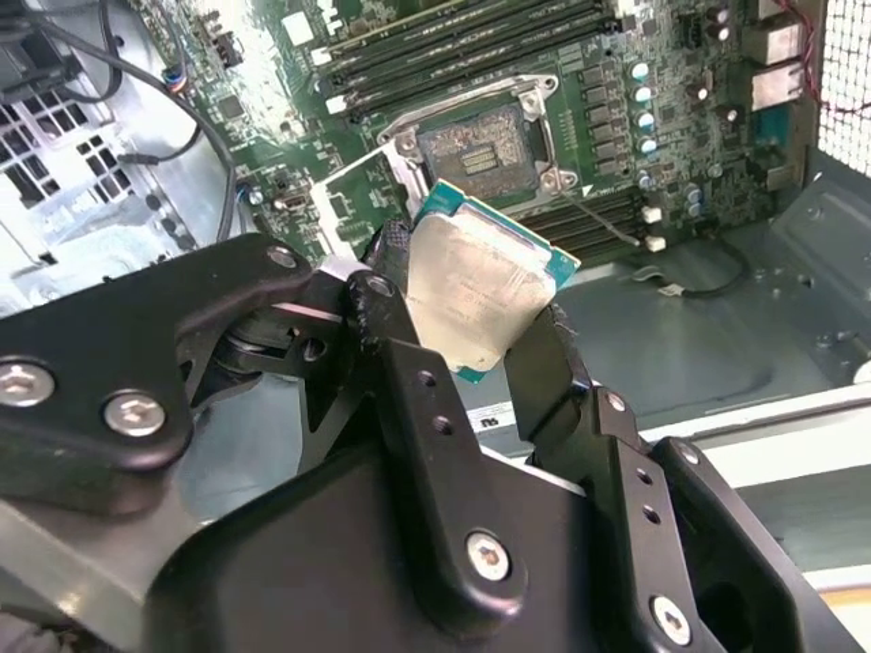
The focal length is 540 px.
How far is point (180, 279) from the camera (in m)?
0.084
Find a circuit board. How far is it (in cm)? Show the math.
Position in the image: (542, 105)
Opposite edges: (221, 131), (787, 131)
Size in pixels = 787 - 221 = 566 px
Physical size ≈ 31.0 cm
Depth = focal length * physical size / size in pixels = 540 * 31.0 / 566 = 29.6 cm
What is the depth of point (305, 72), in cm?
28.5
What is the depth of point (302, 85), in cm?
28.8
